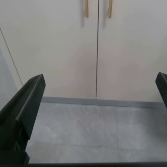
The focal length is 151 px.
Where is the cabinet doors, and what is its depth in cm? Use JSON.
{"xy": [95, 46], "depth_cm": 65.9}
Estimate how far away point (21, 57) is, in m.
0.728
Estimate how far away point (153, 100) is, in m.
0.859
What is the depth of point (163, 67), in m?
0.701
